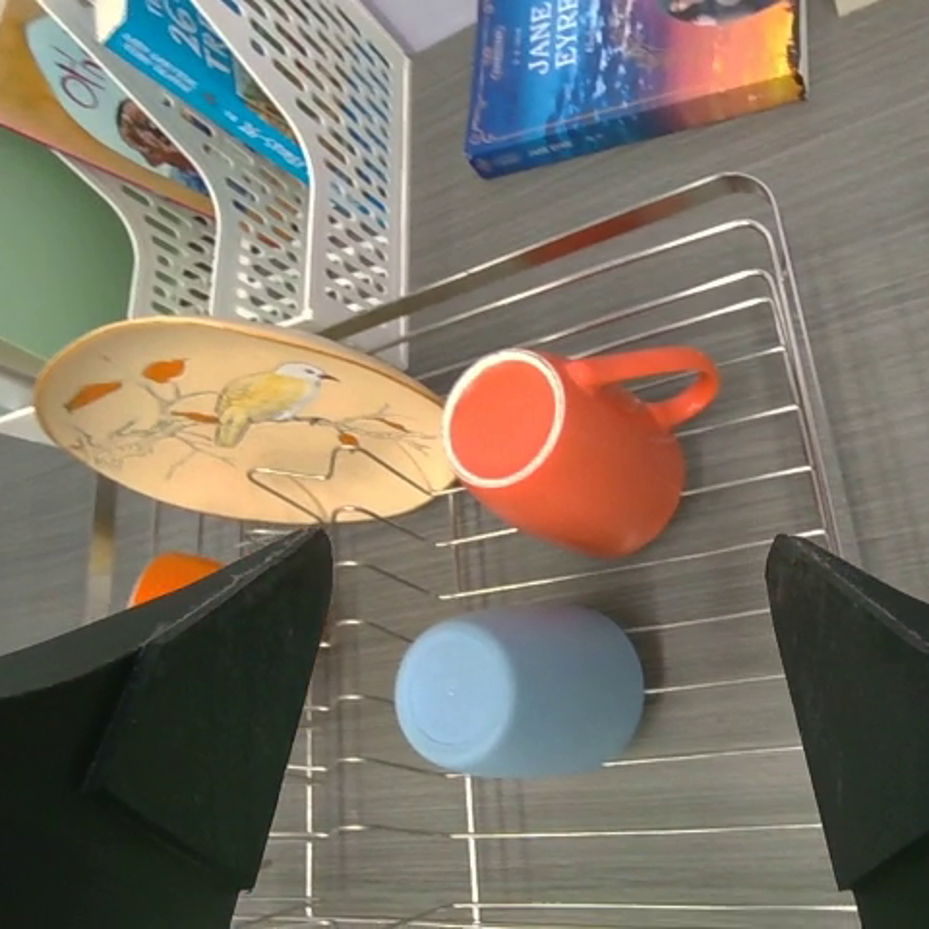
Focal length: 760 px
(1) Does the grey-blue cup measure less than 3 centimetres in width?
Solution: no
(2) How must the mug @ <566, 453> translate in the camera frame (left/right, up/down, forward/back) to arrive where the grey-blue cup @ <519, 689> is? I need it in centimeters. Positive means right and down and forward.
Solution: (-1.6, +8.2, -2.3)
